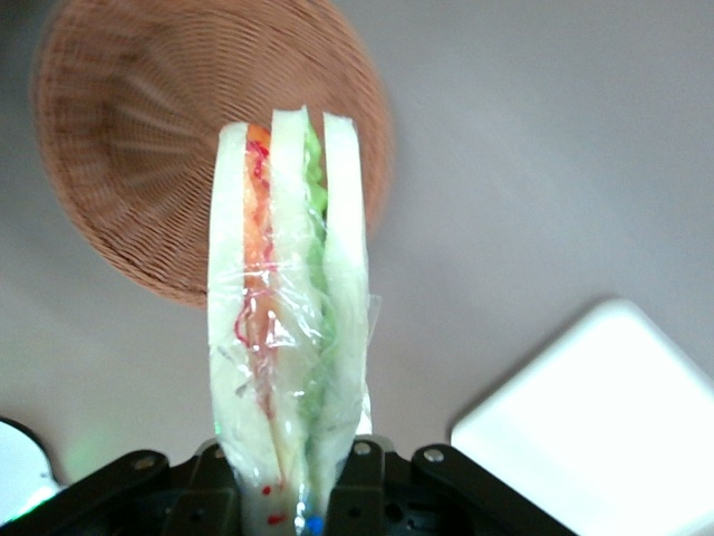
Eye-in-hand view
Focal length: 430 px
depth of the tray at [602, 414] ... 51.8 centimetres
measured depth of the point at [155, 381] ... 50.9 centimetres
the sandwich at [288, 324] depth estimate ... 12.2 centimetres
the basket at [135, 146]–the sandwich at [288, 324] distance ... 36.1 centimetres
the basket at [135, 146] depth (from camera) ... 40.0 centimetres
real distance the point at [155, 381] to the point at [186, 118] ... 30.4 centimetres
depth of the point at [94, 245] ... 39.2 centimetres
